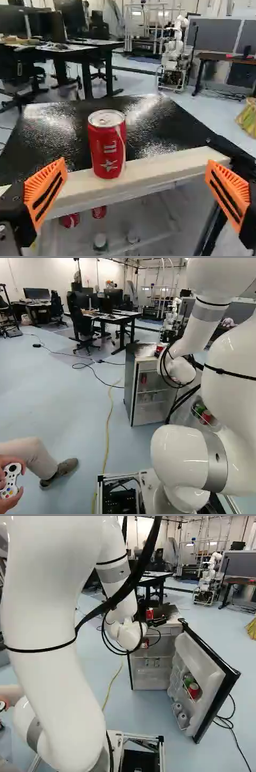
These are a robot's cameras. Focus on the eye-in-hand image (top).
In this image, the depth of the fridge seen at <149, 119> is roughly forty-eight centimetres.
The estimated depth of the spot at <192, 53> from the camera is three hundred six centimetres.
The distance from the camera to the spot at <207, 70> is three hundred nineteen centimetres.
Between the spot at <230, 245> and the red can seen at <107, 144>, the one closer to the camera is the red can seen at <107, 144>.
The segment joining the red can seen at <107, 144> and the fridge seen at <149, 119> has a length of twenty-five centimetres.
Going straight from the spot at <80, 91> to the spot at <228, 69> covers two hundred sixty-one centimetres.
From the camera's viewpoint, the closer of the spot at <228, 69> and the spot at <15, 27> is the spot at <15, 27>.
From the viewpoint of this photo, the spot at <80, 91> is three hundred six centimetres away.
